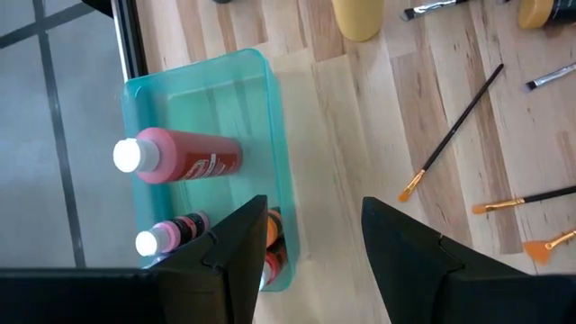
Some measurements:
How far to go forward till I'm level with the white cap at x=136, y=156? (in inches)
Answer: Around 4.6 inches.
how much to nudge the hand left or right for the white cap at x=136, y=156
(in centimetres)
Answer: 13.0 centimetres left.
